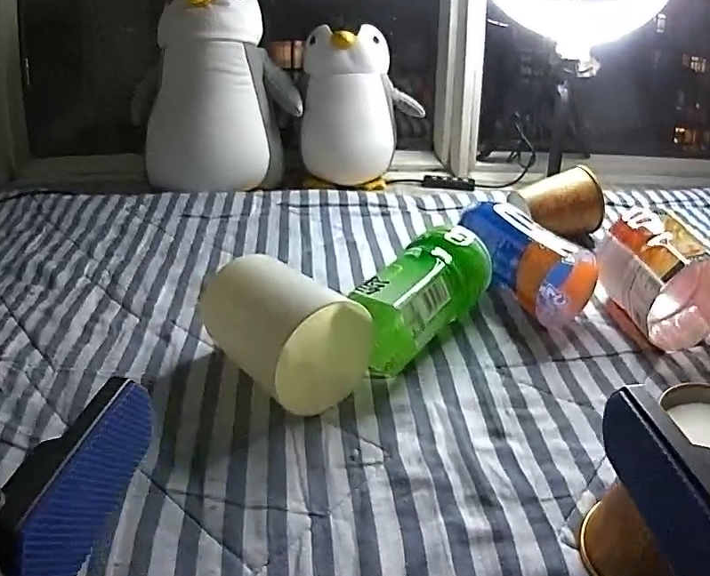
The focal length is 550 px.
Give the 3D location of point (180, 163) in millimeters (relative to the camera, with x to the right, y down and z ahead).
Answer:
(-208, -144, 613)

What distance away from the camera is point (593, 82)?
731 mm

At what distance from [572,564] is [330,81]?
563 mm

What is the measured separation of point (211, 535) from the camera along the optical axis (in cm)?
24.1

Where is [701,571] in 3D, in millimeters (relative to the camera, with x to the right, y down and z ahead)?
(53, 47, 66)

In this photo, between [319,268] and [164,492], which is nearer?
[164,492]

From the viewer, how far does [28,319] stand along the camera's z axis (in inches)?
15.28

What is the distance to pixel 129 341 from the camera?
376 mm

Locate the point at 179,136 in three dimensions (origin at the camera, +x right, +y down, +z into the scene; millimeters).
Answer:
(-208, -173, 601)

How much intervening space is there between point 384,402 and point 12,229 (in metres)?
0.474

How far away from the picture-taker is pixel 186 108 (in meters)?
0.591

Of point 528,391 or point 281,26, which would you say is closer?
point 528,391

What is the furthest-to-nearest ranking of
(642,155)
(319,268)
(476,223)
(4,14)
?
(642,155) > (4,14) > (319,268) > (476,223)

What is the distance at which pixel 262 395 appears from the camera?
1.096 feet

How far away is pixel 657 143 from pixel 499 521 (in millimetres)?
769

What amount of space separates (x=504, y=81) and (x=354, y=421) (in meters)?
0.579

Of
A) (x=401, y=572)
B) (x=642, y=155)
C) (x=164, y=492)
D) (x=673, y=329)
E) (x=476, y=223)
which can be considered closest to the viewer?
(x=401, y=572)

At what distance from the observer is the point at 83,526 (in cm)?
8.4

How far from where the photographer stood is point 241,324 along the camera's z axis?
0.316 meters

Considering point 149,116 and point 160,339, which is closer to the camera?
point 160,339

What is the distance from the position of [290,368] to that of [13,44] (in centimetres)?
71.5

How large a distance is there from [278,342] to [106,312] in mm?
197

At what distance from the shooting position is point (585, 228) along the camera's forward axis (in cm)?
51.6
